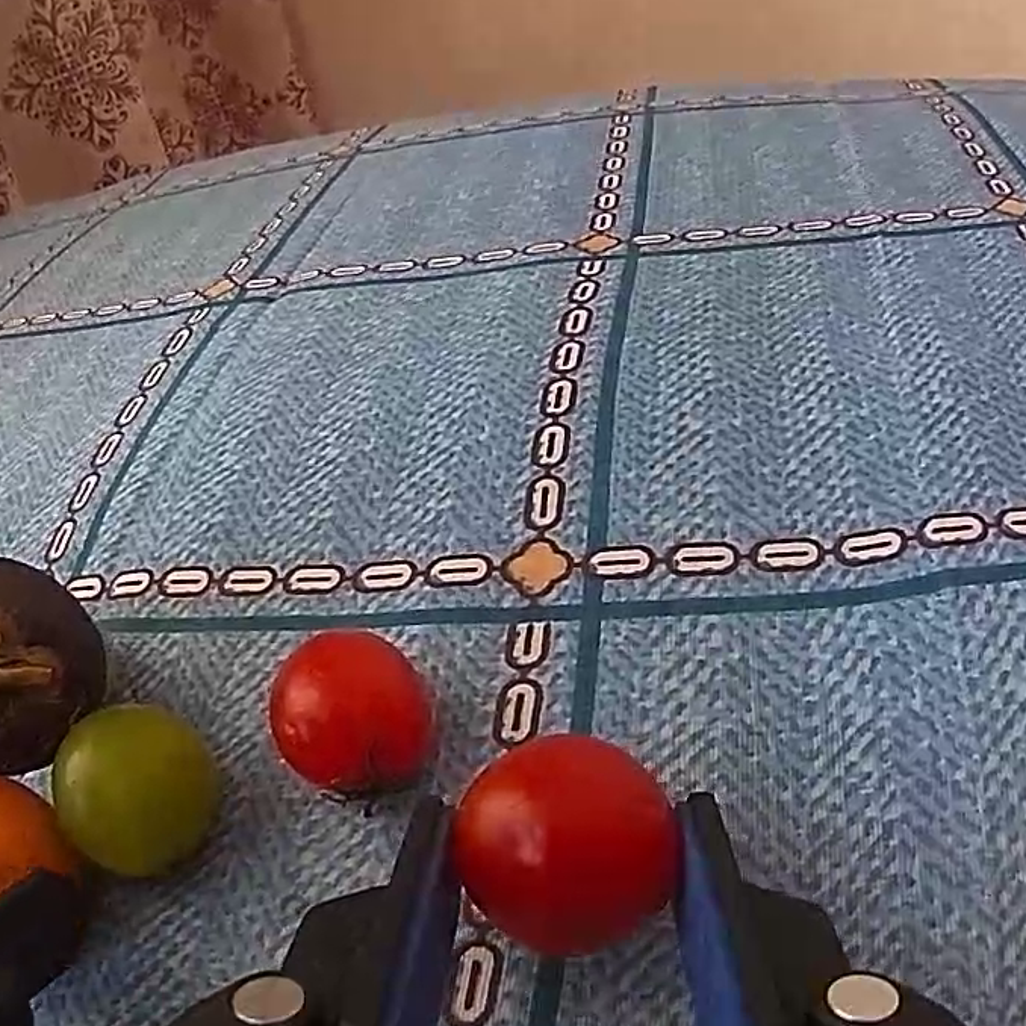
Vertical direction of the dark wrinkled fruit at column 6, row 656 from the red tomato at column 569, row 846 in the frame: up
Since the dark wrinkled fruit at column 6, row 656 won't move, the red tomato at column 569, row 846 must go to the left in the image to meet it.
